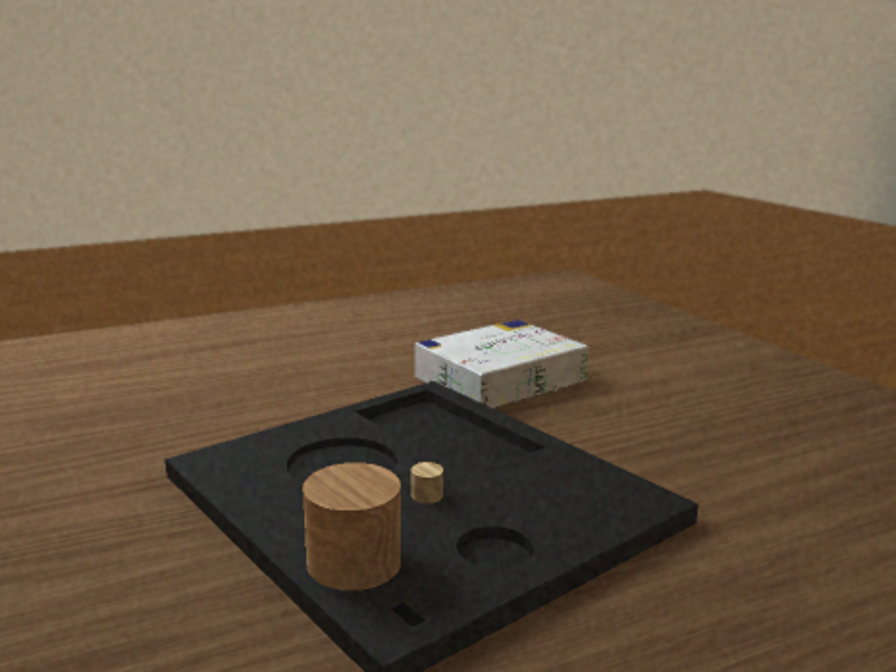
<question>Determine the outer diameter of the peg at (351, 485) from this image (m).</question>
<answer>0.04</answer>
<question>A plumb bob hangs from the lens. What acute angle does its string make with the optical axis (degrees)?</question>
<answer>71</answer>
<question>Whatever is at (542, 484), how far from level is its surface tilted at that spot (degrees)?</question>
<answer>0</answer>
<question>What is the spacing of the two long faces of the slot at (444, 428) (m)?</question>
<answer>0.05</answer>
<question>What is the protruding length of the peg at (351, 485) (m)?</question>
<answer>0.03</answer>
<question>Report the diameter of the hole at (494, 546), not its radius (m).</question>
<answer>0.03</answer>
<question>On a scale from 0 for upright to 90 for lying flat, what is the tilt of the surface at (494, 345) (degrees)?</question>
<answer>90</answer>
